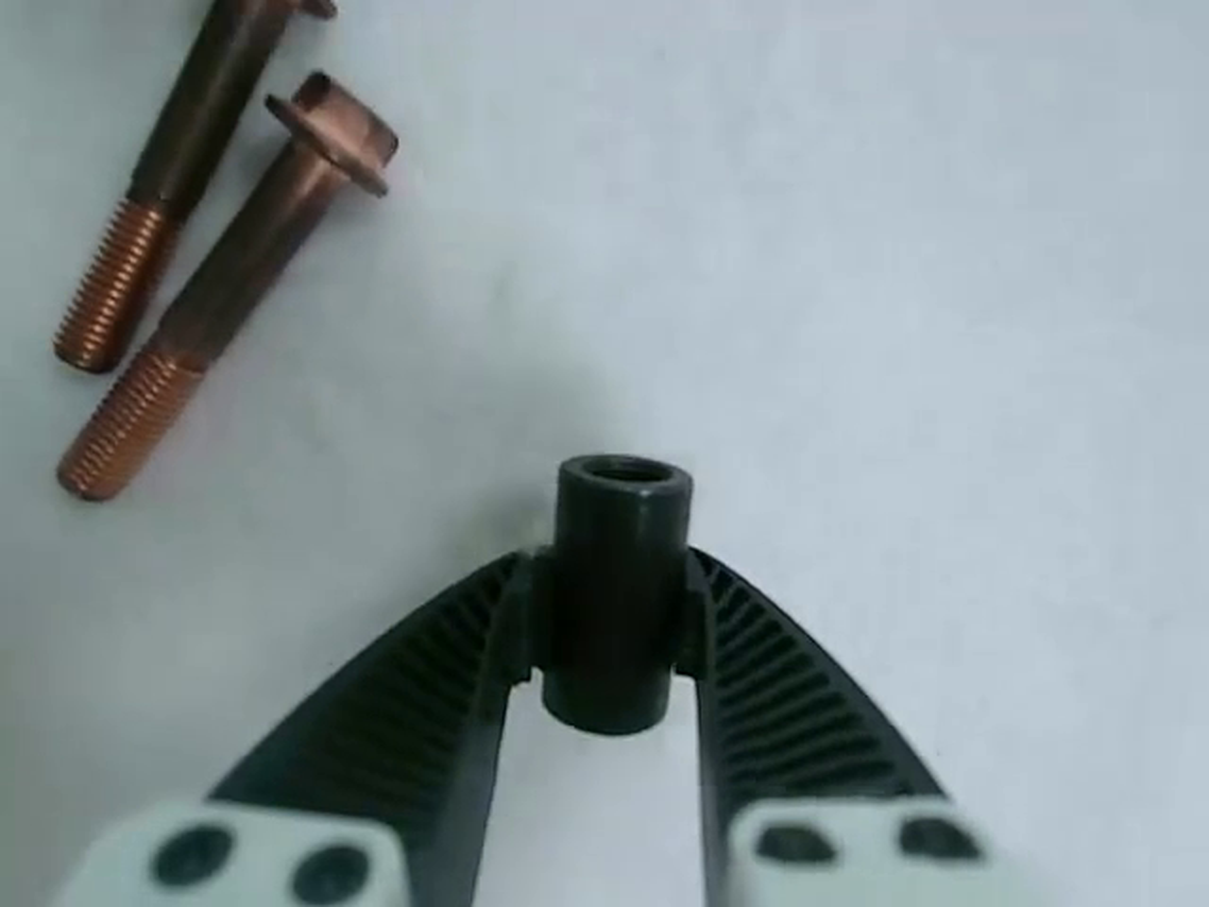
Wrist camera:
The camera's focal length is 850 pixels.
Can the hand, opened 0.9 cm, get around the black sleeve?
No.
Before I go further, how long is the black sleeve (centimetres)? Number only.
4.1
